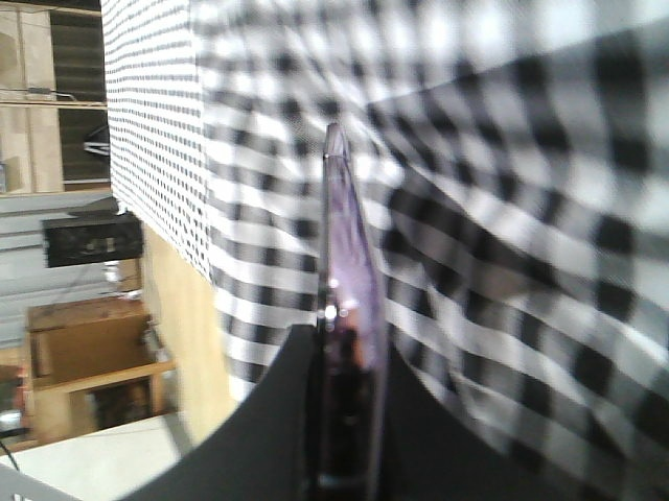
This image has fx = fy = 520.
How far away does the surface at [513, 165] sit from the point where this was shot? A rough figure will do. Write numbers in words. sixteen centimetres
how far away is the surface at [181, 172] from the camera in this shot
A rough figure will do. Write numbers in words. seventy centimetres
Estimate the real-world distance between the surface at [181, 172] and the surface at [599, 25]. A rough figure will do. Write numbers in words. sixty-five centimetres
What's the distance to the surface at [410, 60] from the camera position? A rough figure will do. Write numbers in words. seventeen centimetres
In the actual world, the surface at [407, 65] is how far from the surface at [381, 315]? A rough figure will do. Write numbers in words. ten centimetres
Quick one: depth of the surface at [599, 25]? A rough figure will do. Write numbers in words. eleven centimetres
